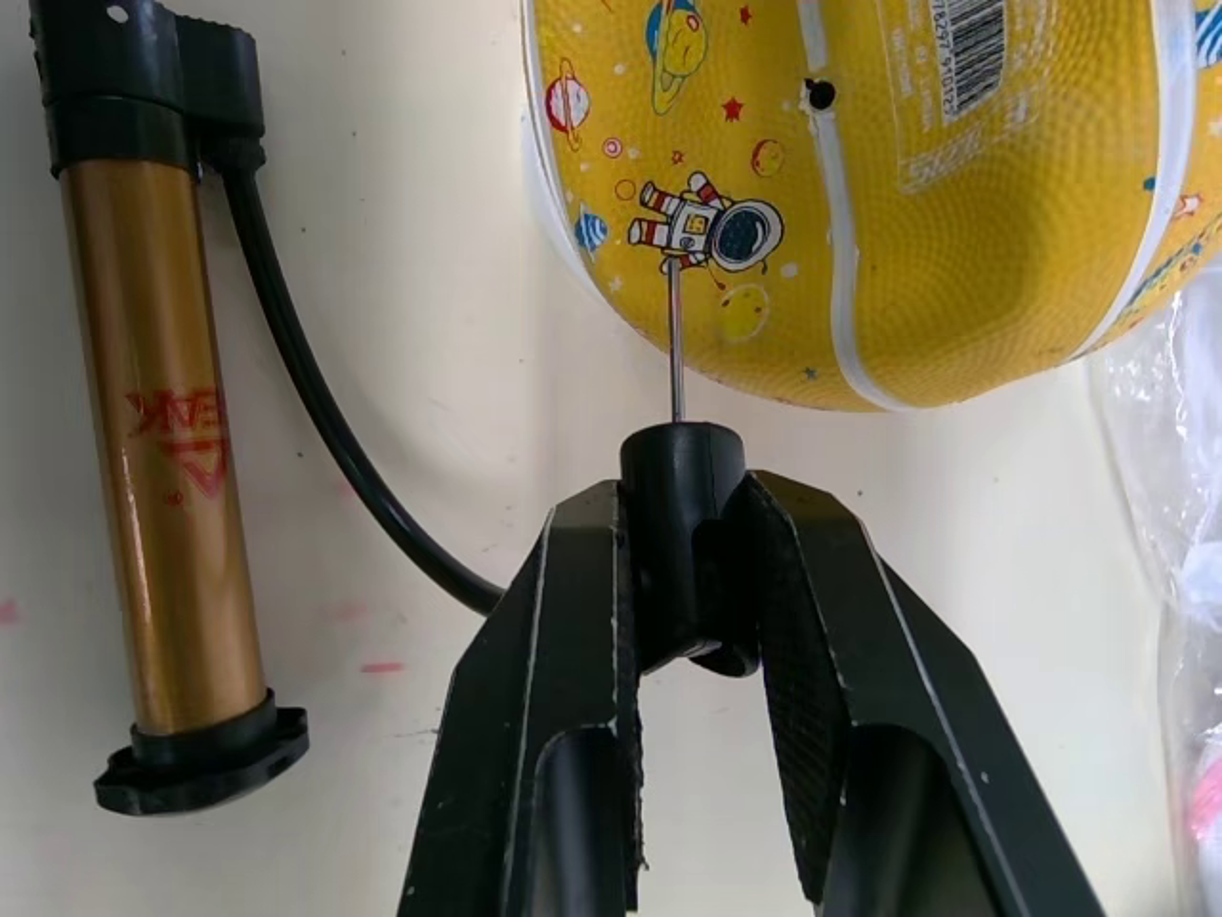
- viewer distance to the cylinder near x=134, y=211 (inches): 5.7
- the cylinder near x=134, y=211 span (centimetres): 11.6
